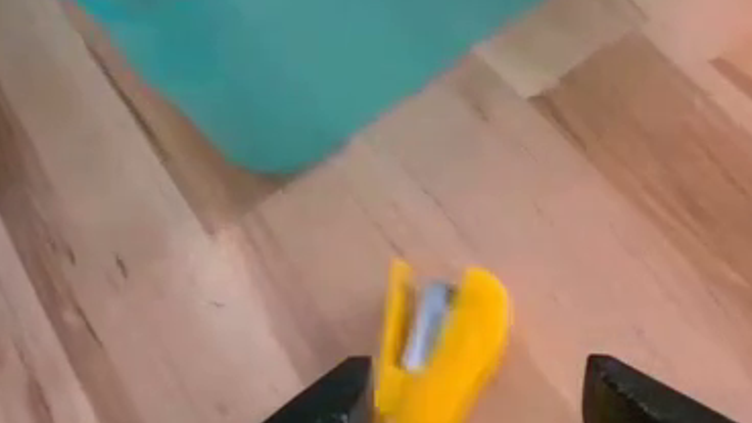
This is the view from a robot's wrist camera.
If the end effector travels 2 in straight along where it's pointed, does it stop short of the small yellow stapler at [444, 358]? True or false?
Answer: False
